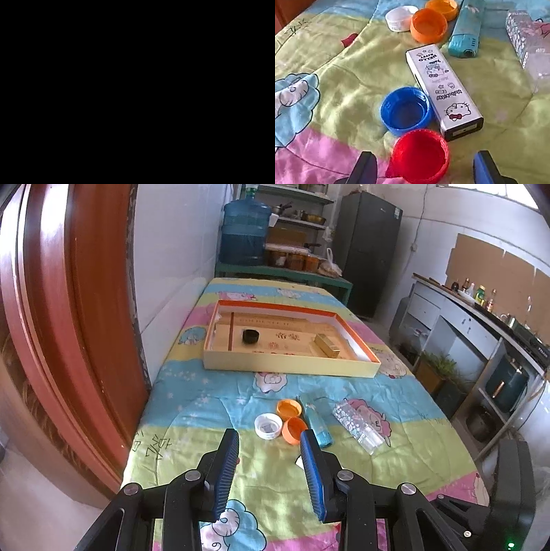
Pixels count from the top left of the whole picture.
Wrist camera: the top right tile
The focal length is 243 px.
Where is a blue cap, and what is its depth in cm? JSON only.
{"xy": [404, 110], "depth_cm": 15.5}
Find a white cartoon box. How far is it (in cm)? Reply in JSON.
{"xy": [445, 87], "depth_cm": 15.6}
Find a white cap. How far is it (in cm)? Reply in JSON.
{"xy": [398, 18], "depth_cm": 21.4}
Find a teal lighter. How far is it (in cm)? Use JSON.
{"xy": [466, 28], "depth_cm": 19.4}
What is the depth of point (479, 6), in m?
0.221
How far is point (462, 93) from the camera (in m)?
0.152
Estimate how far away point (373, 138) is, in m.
0.148
